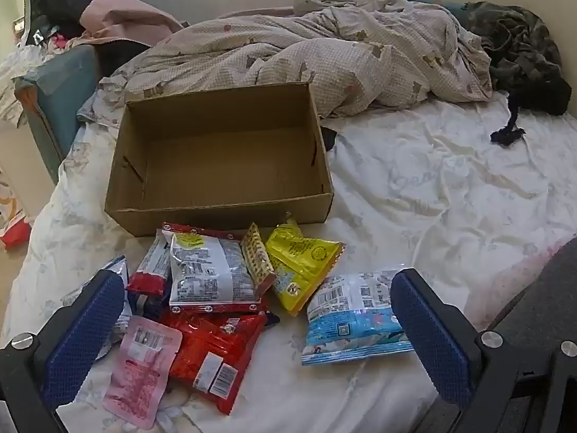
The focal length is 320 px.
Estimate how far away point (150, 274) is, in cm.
32.4
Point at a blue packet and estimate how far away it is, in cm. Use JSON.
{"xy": [353, 322], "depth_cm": 26.5}
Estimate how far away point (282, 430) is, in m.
0.22
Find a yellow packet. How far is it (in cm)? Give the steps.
Location: (301, 261)
Opposite edges: (265, 245), (321, 281)
Size in the image = √((321 − 265)² + (281 − 245)²) = 67 px
Real size ≈ 7.3 cm
Distance from the camera = focal length × real size / size in the image = 320 × 7.3 / 67 = 34.9 cm
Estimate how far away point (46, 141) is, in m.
0.67
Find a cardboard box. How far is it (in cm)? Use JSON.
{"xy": [217, 159], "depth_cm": 52.0}
